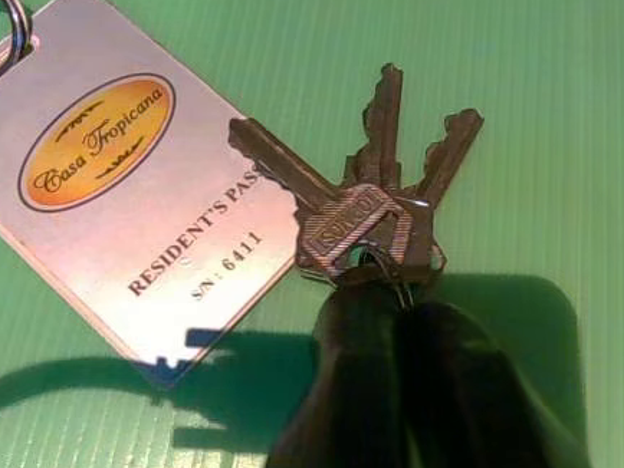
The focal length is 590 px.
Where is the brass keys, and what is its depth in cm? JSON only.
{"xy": [358, 183], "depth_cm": 11.5}
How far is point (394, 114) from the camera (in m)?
0.122
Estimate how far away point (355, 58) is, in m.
0.127
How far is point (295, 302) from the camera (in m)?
0.110
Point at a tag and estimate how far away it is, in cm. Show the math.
Position in the image: (112, 177)
Endpoints: (31, 263), (207, 86)
Apparent span = sqrt((207 - 31)**2 + (263 - 86)**2) = 250 px
True span ~ 5.0 cm
Depth = focal length * true span / apparent span = 590 * 5.0 / 250 = 11.8 cm
